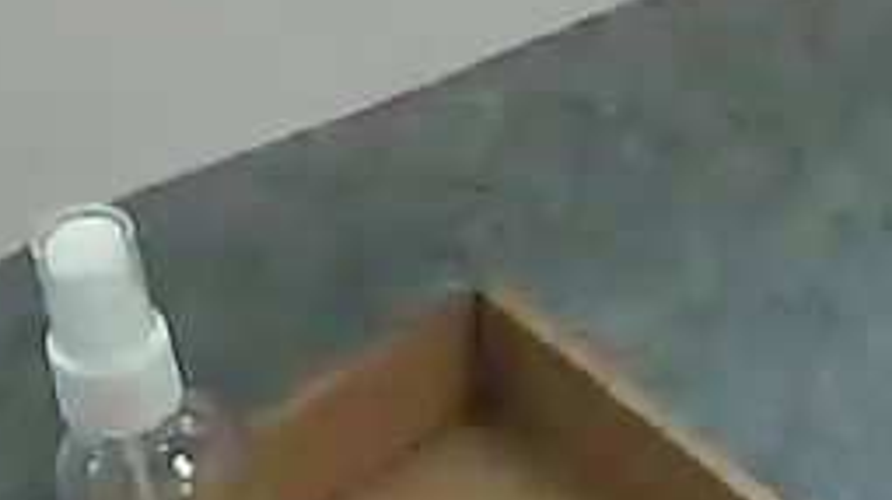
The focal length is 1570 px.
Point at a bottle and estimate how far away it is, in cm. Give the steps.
Pixel: (152, 477)
Edges: (61, 491), (240, 442)
Span in the image = √((240 − 61)² + (491 − 442)²) = 186 px
True span ≈ 3.6 cm
Depth = focal length × true span / span in the image = 1570 × 3.6 / 186 = 30.4 cm
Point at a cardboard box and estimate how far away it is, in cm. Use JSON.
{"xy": [463, 480], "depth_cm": 42.3}
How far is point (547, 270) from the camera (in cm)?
47.6
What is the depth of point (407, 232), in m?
0.491
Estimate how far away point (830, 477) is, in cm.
42.0
